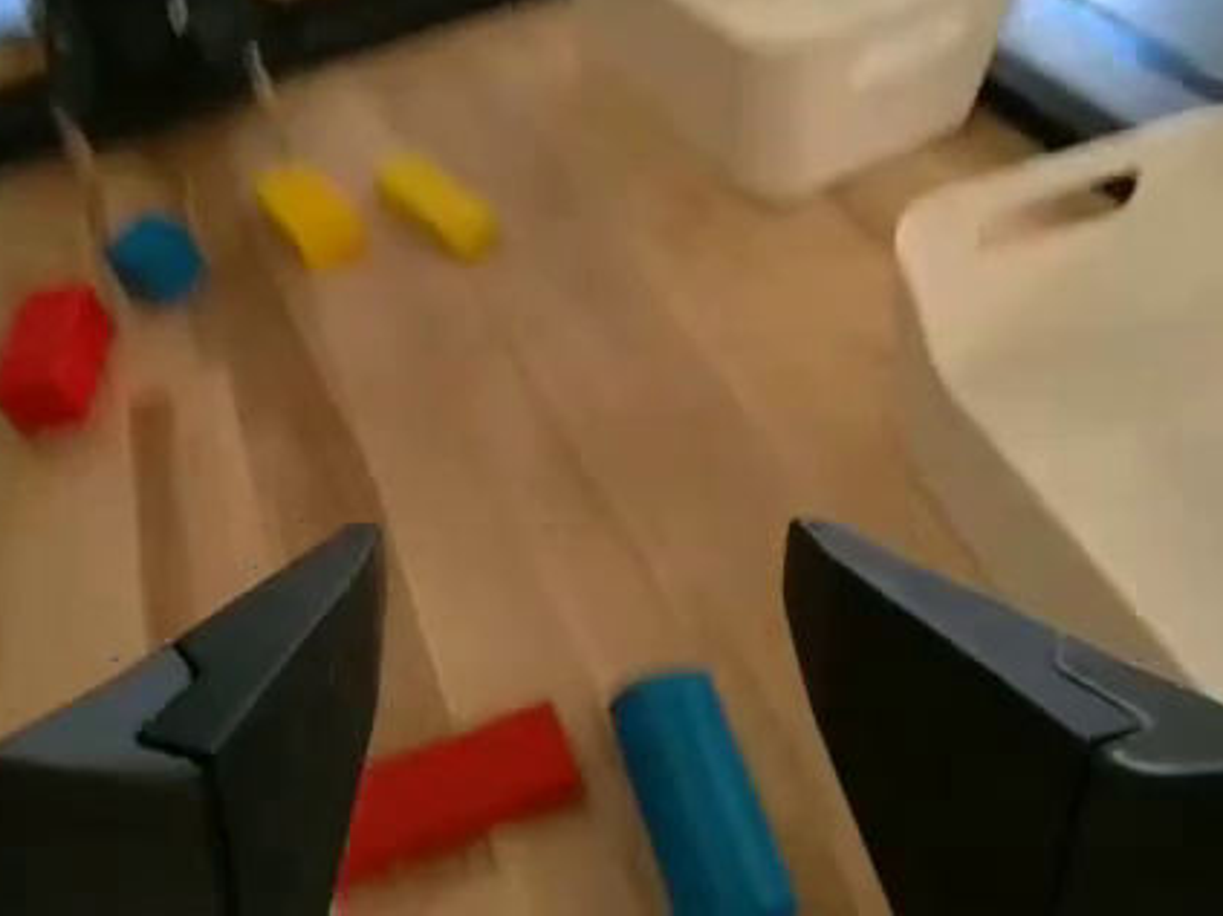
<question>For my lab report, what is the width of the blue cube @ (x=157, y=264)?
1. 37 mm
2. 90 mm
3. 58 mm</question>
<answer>1</answer>
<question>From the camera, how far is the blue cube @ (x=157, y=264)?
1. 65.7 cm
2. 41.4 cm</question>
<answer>2</answer>
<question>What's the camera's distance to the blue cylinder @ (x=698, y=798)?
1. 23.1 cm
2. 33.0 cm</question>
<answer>1</answer>
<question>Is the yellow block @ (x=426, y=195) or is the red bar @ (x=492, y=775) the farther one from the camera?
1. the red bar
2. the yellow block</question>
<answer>2</answer>
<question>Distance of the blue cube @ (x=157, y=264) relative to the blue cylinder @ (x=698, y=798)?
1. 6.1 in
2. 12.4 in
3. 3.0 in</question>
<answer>2</answer>
